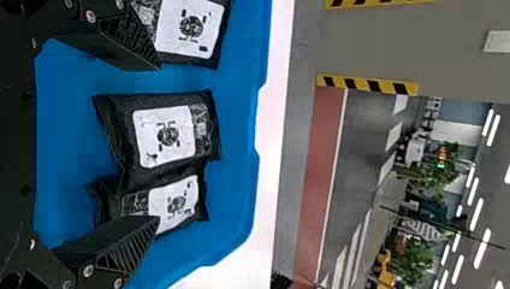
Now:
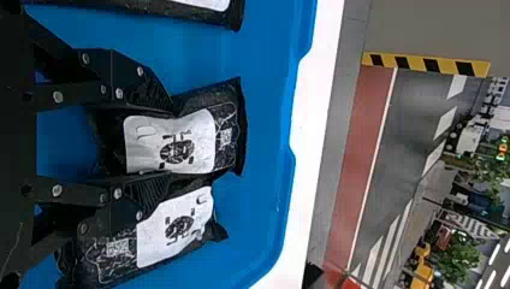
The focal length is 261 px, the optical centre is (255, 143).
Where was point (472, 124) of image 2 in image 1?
[416, 137]
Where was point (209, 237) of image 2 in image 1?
[197, 218]
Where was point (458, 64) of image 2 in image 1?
[395, 85]
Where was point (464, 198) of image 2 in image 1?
[416, 204]
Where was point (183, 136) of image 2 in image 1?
moved
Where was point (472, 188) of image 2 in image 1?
[421, 195]
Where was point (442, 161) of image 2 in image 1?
[394, 172]
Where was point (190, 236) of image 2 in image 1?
[184, 214]
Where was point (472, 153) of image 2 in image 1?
[418, 163]
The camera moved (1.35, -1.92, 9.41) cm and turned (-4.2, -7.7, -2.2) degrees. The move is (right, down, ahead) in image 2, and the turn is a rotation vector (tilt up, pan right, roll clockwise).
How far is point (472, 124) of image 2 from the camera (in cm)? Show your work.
Same point in image 1: (416, 137)
Lens distortion: small
Without the rotation = (416, 137) rotated by (4.2, 7.7, 2.2) degrees = (470, 124)
Shift in x = 470 - 472 = -2 px, too small to triangulate
Estimated depth ≈ 773.6 cm
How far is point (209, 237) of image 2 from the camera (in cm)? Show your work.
Same point in image 1: (197, 218)
Lens distortion: small
Without the rotation = (197, 218) rotated by (4.2, 7.7, 2.2) degrees = (231, 195)
Shift in y = 195 - 237 = -42 px
Pixels from centre = 195 - 143 = 52 px
Depth = (focal length × move down - pixels from centre × move ahead) / shift = (261 × (-1.92) - 52 × 9.41) / (-42) = (-501.12 - 489.32) / (-42) = -990.44 / (-42) = 23.6 cm
